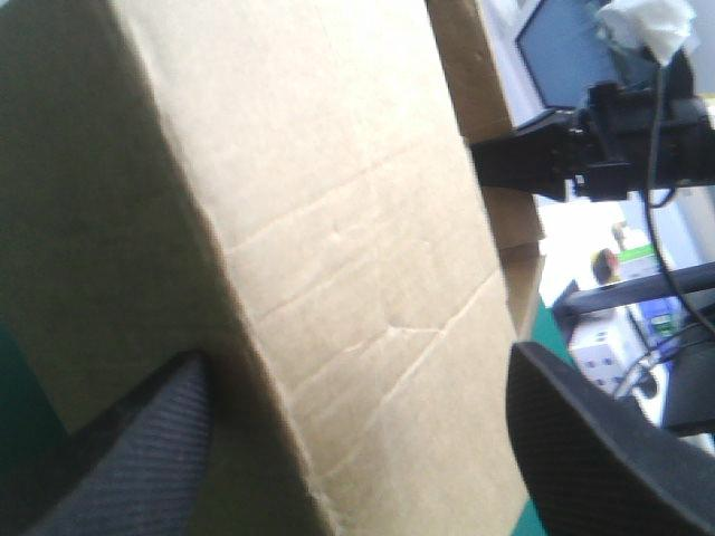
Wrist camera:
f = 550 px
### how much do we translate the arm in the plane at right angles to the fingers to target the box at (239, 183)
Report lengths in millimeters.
26 millimeters to the left / 41 millimeters up

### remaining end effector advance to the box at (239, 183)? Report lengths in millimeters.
Roughly 18 millimeters

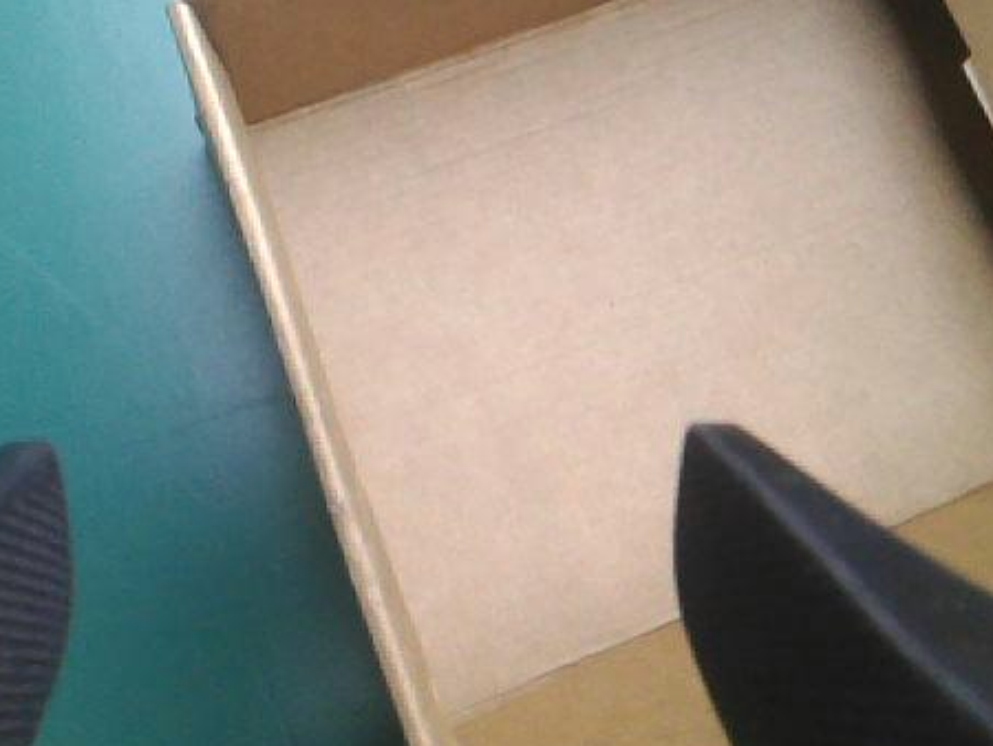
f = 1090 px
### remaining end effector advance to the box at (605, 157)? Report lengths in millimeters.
Roughly 215 millimeters

